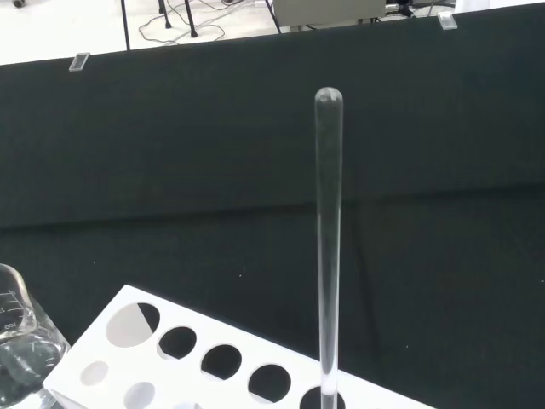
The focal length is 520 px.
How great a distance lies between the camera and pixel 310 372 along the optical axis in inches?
10.17

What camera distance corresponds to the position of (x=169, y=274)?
43.3cm

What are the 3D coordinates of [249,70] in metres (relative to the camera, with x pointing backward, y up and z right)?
(-0.659, 0.171, -0.032)

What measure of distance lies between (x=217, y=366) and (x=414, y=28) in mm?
520

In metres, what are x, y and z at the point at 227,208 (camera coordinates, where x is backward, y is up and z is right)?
(-0.482, -0.003, -0.044)

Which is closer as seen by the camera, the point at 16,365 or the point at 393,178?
the point at 16,365

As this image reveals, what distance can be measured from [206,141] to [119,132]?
0.353ft

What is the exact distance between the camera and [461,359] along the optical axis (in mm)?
350

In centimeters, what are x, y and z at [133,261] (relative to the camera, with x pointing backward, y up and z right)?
(-44.9, -4.8, -12.2)

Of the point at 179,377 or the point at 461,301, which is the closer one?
the point at 179,377

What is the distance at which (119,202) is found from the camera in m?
0.507

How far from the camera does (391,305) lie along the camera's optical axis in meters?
0.386

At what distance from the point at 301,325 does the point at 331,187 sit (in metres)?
0.234

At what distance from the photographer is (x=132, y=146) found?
1.874 feet

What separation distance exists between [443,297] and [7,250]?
38.0cm

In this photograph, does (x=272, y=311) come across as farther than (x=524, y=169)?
No

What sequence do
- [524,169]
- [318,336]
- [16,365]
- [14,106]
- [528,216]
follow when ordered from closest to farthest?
[16,365] < [318,336] < [528,216] < [524,169] < [14,106]

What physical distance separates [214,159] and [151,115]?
0.409ft

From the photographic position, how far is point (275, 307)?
15.63 inches

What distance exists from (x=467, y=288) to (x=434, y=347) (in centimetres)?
5.8

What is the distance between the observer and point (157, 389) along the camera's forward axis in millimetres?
263

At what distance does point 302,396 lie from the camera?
25.2 centimetres

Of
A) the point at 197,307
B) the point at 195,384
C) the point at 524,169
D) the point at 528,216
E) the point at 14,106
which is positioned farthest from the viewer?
the point at 14,106
